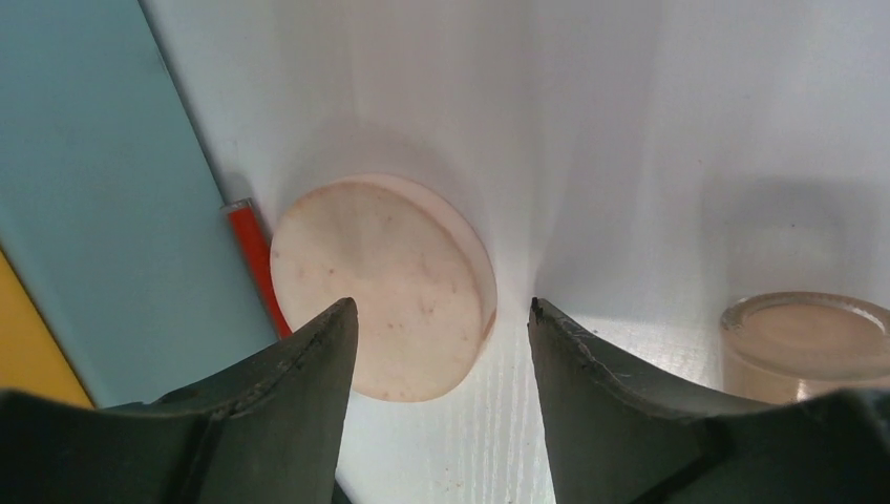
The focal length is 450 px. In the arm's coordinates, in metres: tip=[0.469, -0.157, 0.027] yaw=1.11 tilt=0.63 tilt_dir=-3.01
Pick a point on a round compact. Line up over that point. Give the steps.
Round compact: pixel (375, 244)
Going straight down, the gripper lands at: (442, 307)
Error right in the image ≈ -0.024 m
Error up in the image ≈ 0.019 m
Image right, in the arm's axes = (cos(yaw), sin(yaw)) = (cos(1.11), sin(1.11)) = (0.445, 0.896)
Image up, in the arm's axes = (-sin(yaw), cos(yaw)) = (-0.896, 0.445)
Move = error right * image right + error up * image up = -0.024 * (0.445, 0.896) + 0.019 * (-0.896, 0.445) = (-0.028, -0.013) m
Goal = tip + move = (0.469, -0.157) + (-0.028, -0.013) = (0.441, -0.170) m
Distance to move = sqrt((-0.028)^2 + (-0.013)^2) = 0.031 m
Lined up before moving (within 0.02 m)? 0.031 >= 0.02, so no
